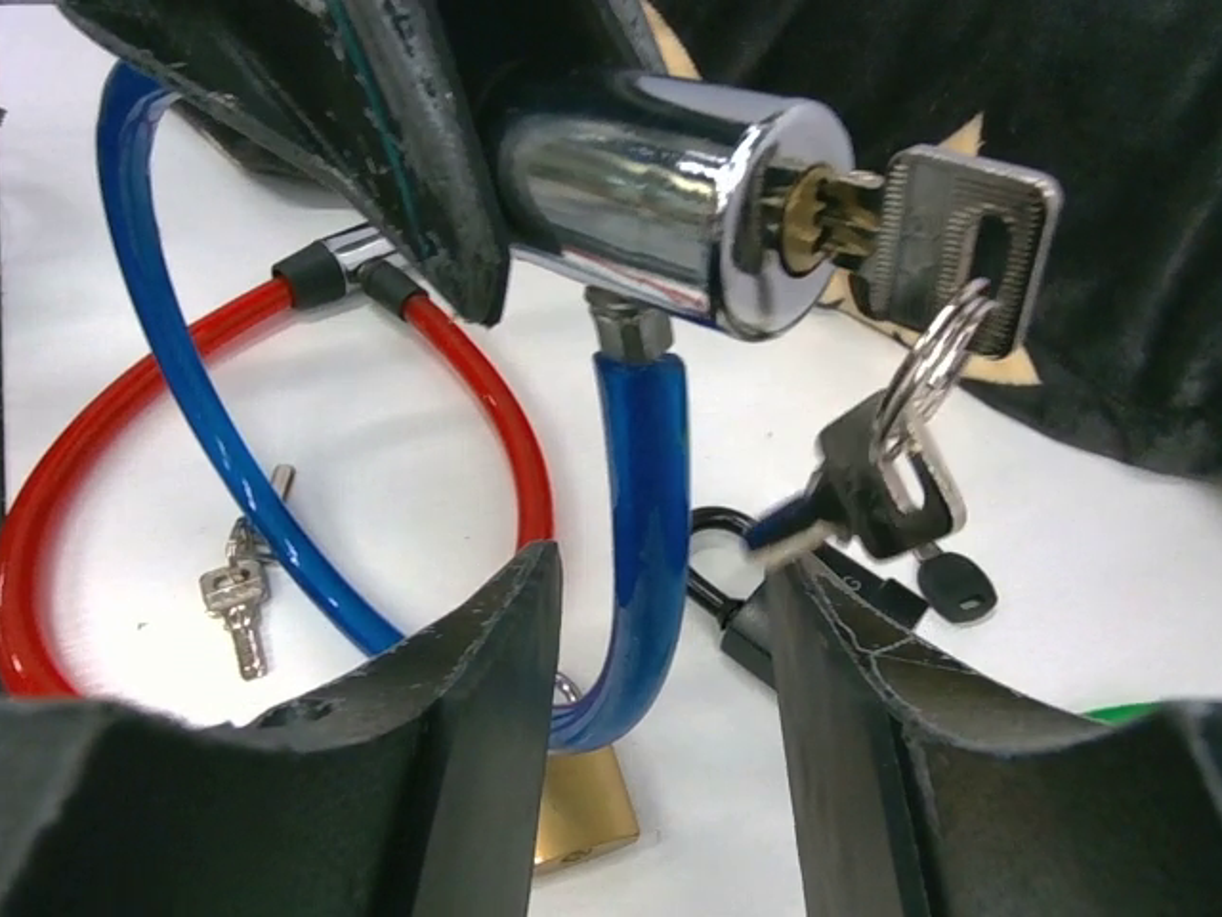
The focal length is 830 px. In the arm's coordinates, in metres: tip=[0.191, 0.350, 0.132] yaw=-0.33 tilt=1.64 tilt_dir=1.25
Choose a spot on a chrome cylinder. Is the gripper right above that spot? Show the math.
Chrome cylinder: at (640, 161)
Spot straight below the gripper: (665, 554)
Error right in the image ≈ -0.016 m
Error up in the image ≈ -0.006 m (as if seen from straight overhead; perspective puts the point's pixel above the landing spot)
Image right, in the arm's axes = (cos(yaw), sin(yaw)) = (cos(-0.33), sin(-0.33)) = (0.946, -0.324)
Image up, in the arm's axes = (-sin(yaw), cos(yaw)) = (0.324, 0.946)
Move = error right × image right + error up × image up = -0.016 × (0.946, -0.324) + (-0.006) × (0.324, 0.946) = (-0.017, 0.000) m
New position = tip + move = (0.191, 0.350) + (-0.017, 0.000) = (0.174, 0.350) m
Length of the move = √((-0.017)² + 0.000²) = 0.017 m
Lined up (within 0.02 m)? 0.017 < 0.02, so yes
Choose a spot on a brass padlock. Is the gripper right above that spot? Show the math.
Brass padlock: at (585, 820)
Spot straight below the gripper: (665, 554)
Error right in the image ≈ -0.002 m
Error up in the image ≈ -0.008 m
Image right, in the arm's axes = (cos(yaw), sin(yaw)) = (cos(-0.33), sin(-0.33)) = (0.946, -0.324)
Image up, in the arm's axes = (-sin(yaw), cos(yaw)) = (0.324, 0.946)
Move = error right × image right + error up × image up = -0.002 × (0.946, -0.324) + (-0.008) × (0.324, 0.946) = (-0.004, -0.007) m
New position = tip + move = (0.191, 0.350) + (-0.004, -0.007) = (0.187, 0.343) m
Length of the move = √((-0.004)² + (-0.007)²) = 0.008 m
Lined up (within 0.02 m)? 0.008 < 0.02, so yes
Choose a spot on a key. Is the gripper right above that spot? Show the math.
Key: at (235, 583)
Spot straight below the gripper: (665, 554)
Error right in the image ≈ -0.117 m
Error up in the image ≈ 0.059 m (as if seen from straight overhead; perspective puts the point's pixel below the landing spot)
Image right, in the arm's axes = (cos(yaw), sin(yaw)) = (cos(-0.33), sin(-0.33)) = (0.946, -0.324)
Image up, in the arm's axes = (-sin(yaw), cos(yaw)) = (0.324, 0.946)
Move = error right × image right + error up × image up = -0.117 × (0.946, -0.324) + 0.059 × (0.324, 0.946) = (-0.092, 0.094) m
New position = tip + move = (0.191, 0.350) + (-0.092, 0.094) = (0.099, 0.444) m
Length of the move = √((-0.092)² + 0.094²) = 0.132 m
Lined up (within 0.02 m)? 0.132 ≥ 0.02, so no
